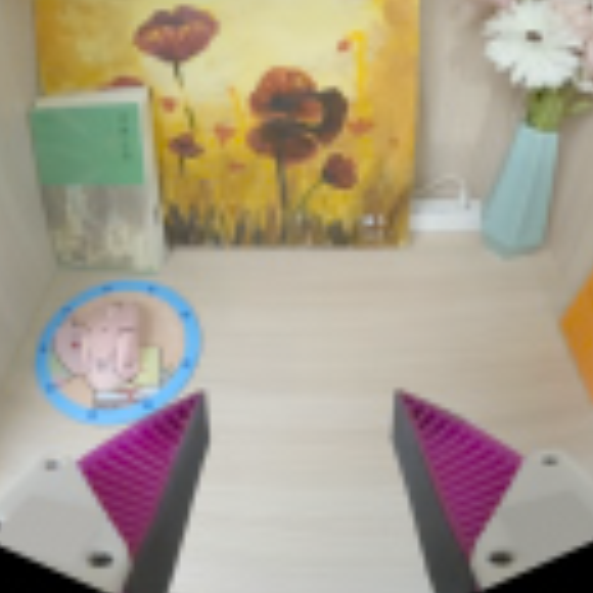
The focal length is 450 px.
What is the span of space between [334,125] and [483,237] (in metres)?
0.271

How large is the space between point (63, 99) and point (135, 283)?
263 mm

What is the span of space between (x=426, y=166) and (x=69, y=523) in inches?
25.57

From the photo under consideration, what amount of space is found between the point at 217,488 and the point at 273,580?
0.108m

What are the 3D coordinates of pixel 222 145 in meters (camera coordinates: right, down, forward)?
(-0.093, -0.186, 0.531)

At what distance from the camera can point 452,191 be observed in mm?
647

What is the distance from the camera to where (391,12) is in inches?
16.64

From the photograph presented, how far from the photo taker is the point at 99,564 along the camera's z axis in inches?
2.80

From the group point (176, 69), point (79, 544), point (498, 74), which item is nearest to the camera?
point (79, 544)

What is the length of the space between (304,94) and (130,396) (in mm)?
400

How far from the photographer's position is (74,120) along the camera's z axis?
0.474 m

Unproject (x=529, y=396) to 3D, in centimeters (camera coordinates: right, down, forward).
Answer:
(25.8, 12.1, 44.6)

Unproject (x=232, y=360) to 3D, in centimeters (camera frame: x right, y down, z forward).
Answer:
(-7.1, 7.3, 50.0)

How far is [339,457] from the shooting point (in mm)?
418

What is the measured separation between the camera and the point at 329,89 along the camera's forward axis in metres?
0.482

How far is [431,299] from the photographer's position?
0.550 metres

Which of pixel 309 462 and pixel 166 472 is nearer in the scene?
pixel 166 472

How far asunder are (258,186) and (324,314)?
0.602ft

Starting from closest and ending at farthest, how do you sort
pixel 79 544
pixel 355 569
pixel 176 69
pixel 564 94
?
pixel 79 544 → pixel 355 569 → pixel 564 94 → pixel 176 69

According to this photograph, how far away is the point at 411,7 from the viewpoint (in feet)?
1.367

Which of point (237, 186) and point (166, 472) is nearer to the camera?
point (166, 472)

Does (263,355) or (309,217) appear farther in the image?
(309,217)

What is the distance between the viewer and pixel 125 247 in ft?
1.888
